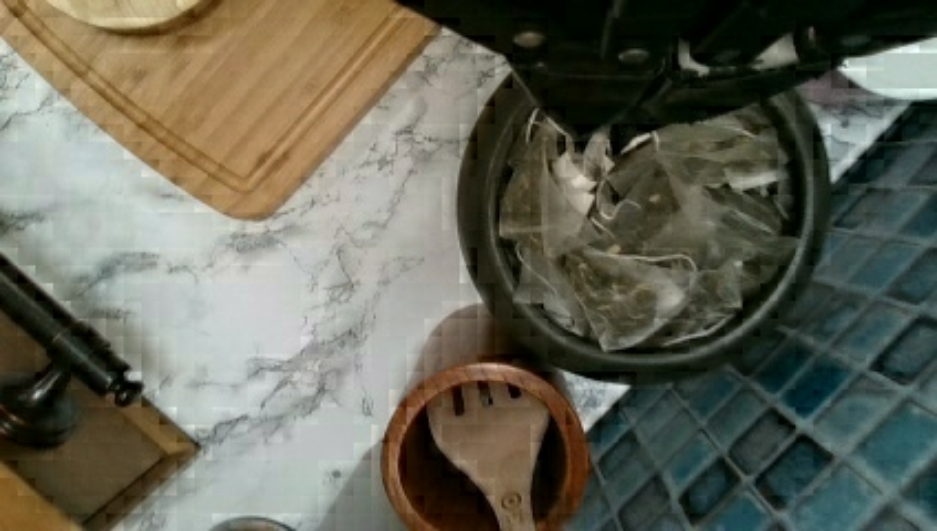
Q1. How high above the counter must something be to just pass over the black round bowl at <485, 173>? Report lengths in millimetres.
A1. approx. 145 millimeters

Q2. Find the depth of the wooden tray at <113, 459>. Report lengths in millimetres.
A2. approx. 394 millimeters

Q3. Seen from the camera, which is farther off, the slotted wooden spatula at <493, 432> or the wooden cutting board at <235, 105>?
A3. the wooden cutting board

